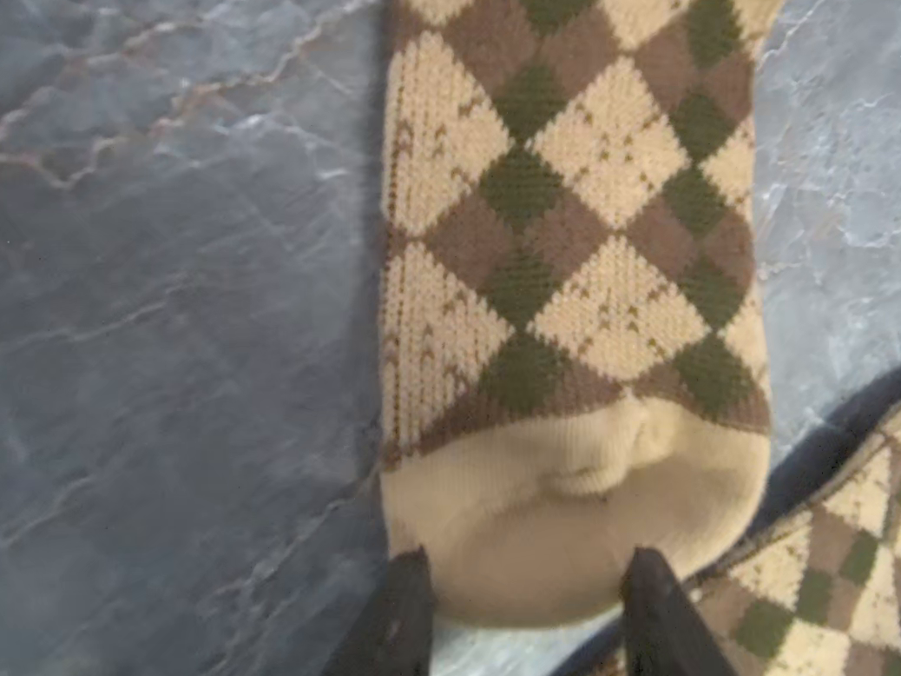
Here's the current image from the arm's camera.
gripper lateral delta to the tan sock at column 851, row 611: right: 8.0 cm
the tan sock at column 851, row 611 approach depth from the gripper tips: 2.6 cm
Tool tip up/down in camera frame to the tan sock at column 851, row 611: down
